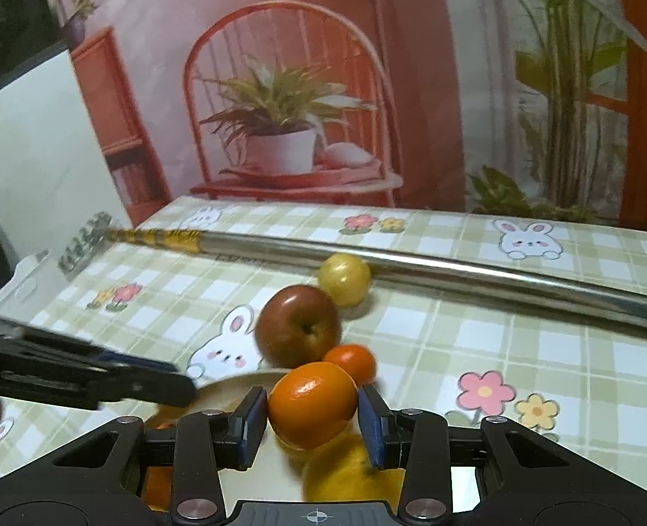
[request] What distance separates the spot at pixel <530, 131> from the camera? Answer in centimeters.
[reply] 54.0 cm
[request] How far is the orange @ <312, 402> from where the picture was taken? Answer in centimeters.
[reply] 13.4 cm
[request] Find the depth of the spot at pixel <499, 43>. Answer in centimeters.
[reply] 48.2 cm
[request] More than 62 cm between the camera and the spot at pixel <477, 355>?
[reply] No
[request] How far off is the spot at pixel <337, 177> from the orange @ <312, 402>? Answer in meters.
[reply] 0.629 m
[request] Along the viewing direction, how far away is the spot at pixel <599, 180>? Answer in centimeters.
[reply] 51.8 cm
